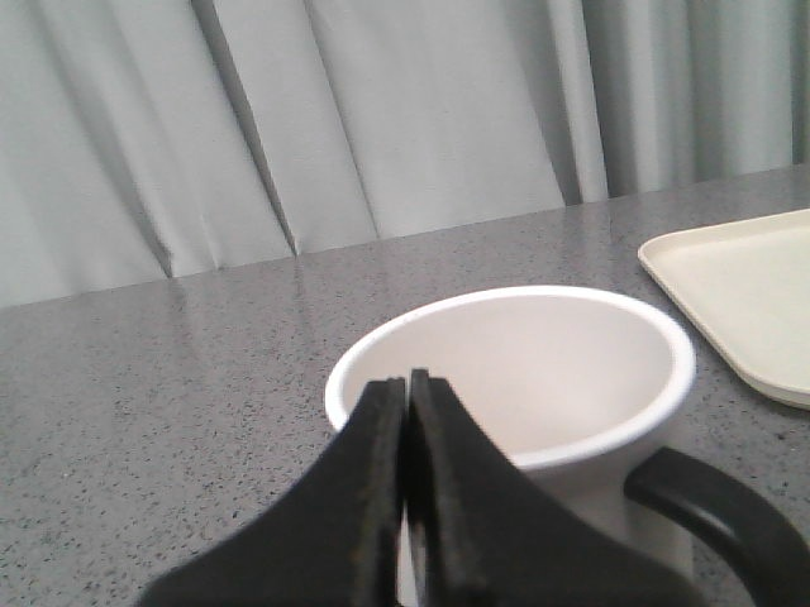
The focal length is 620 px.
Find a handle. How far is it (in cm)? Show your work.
Location: (681, 487)
Opposite edges: (712, 547), (757, 494)
Apparent size = √((757 − 712)² + (547 − 494)²) = 70 px
Physical size ≈ 1.3 cm
Depth = focal length × physical size ÷ apparent size = 620 × 1.3 ÷ 70 = 11.5 cm
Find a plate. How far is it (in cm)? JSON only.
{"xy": [738, 275], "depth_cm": 38.1}
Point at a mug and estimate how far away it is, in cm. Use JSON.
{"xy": [575, 376], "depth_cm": 20.1}
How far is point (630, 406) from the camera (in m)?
0.177
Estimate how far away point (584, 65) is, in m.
0.579
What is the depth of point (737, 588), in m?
0.186
